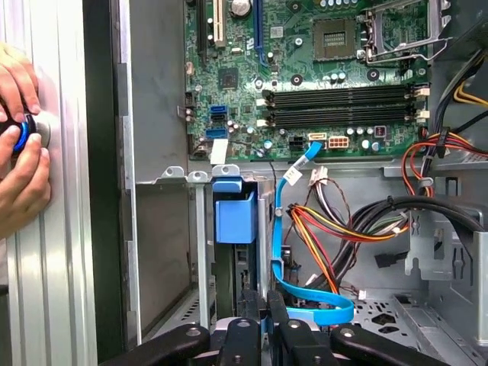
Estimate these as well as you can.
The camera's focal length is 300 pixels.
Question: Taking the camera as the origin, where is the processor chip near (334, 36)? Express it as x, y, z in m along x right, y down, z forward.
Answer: 0.091, -0.152, 0.302

